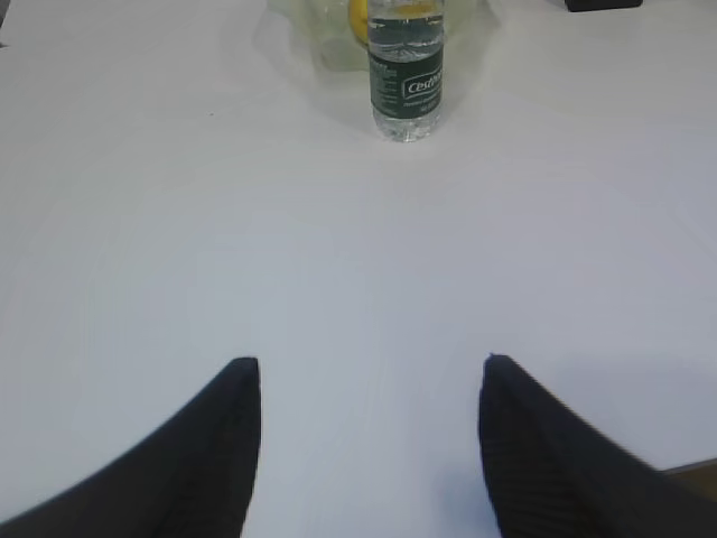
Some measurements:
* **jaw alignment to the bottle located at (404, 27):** right by 29 mm, up by 83 mm
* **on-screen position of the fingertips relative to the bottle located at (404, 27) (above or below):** below
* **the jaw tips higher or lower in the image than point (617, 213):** lower
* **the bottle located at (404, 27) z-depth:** 407 mm
